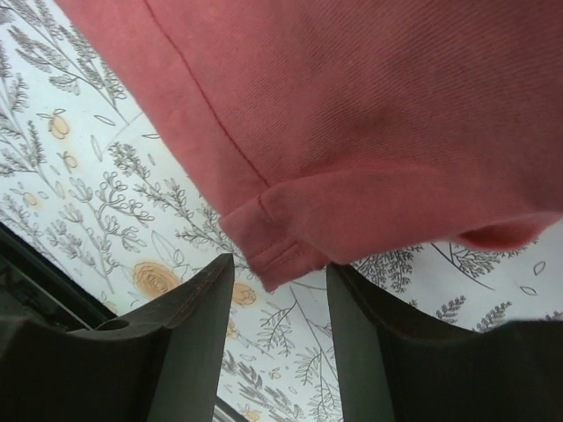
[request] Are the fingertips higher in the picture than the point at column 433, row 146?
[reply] No.
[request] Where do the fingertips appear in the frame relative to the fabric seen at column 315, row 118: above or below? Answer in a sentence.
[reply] In the frame, the fingertips are below the fabric seen at column 315, row 118.
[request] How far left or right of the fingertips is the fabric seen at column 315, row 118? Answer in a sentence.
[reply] Compared with the fingertips, the fabric seen at column 315, row 118 sits off to the side by 0.4 inches to the right.
